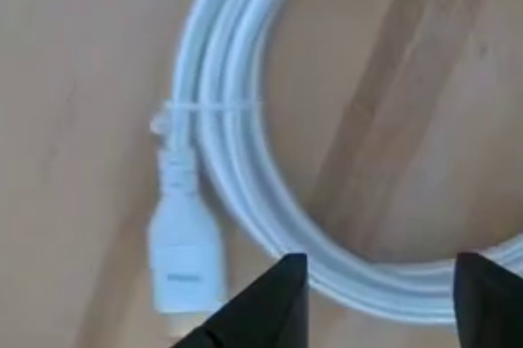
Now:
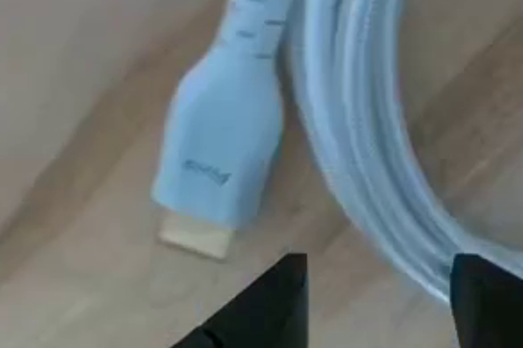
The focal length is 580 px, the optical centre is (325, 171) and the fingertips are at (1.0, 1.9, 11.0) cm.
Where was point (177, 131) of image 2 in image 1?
[157, 259]
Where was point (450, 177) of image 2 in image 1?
[353, 229]
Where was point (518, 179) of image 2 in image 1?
[400, 211]
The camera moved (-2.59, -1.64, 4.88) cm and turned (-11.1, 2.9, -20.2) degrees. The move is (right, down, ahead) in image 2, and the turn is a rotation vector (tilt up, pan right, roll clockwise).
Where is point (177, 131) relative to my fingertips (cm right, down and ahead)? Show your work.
In image 1: (157, 259)
Lens distortion: small
Without the rotation = (157, 259) rotated by (11.1, -2.9, 20.2) degrees = (125, 79)
Disparity in x = 125 - 177 = -52 px
Pixels from centre = 125 - 325 = -200 px
Depth = (focal length * move right - pixels from centre * move ahead) / disparity = (580 * (-2.59) - (-200) * 4.88) / (-52) = (-1502.2 - (-976)) / (-52) = -526.2 / (-52) = 10.1 cm
Right of the camera = (x - centre x) * depth / focal length = (177 - 325) * 10.1 / 580 = -2.6 cm
Down from the camera = (y - centre y) * depth / focal length = (131 - 171) * 10.1 / 580 = -0.7 cm
Offset = (right, down, depth) - fingertips = (-2.6, -0.7, 10.1) - (1.0, 1.9, 11.0) = (-3.6, -2.6, -0.9) cm
Between the fingers? no
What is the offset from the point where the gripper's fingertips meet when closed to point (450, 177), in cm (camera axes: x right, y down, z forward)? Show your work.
In image 1: (353, 229)
Lens distortion: small
Without the rotation = (353, 229) rotated by (11.1, -2.9, 20.2) degrees = (322, 120)
Disparity in x = 322 - 450 = -128 px
Pixels from centre = 322 - 325 = -3 px
Depth = (focal length * move right - pixels from centre * move ahead) / disparity = (580 * (-2.59) - (-3) * 4.88) / (-128) = (-1502.2 - (-14.64)) / (-128) = -1487.56 / (-128) = 11.6 cm
Right of the camera = (x - centre x) * depth / focal length = (450 - 325) * 11.6 / 580 = 2.5 cm
Down from the camera = (y - centre y) * depth / focal length = (177 - 171) * 11.6 / 580 = 0.1 cm
Offset = (right, down, depth) - fingertips = (2.5, 0.1, 11.6) - (1.0, 1.9, 11.0) = (1.5, -1.8, 0.6) cm
Between the fingers? maybe
